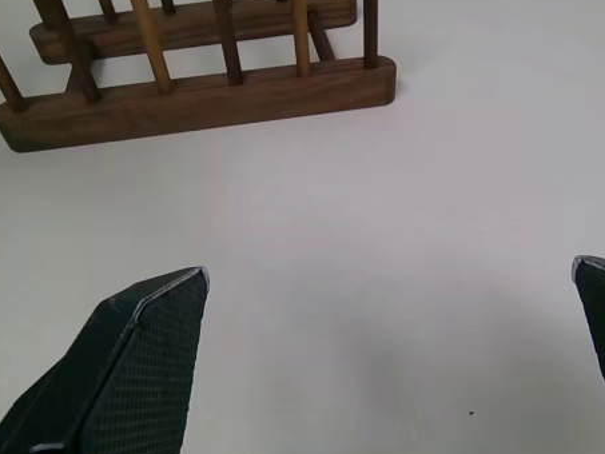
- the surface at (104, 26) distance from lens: 13.9 inches
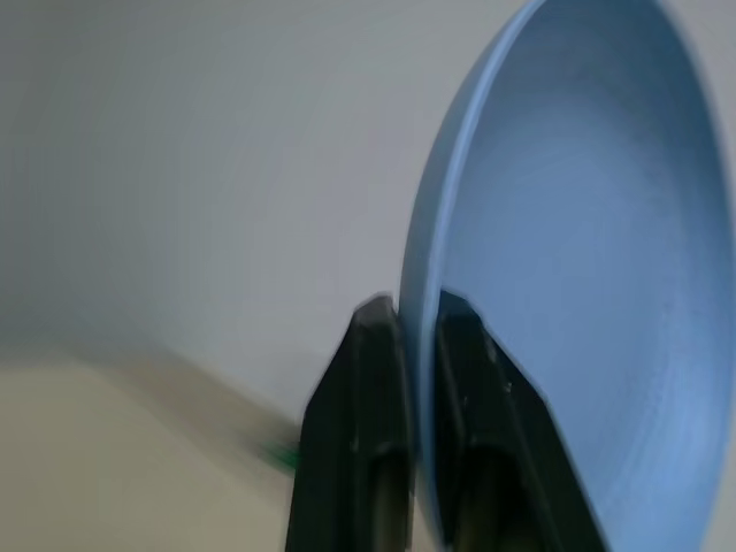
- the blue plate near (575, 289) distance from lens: 5.7 inches
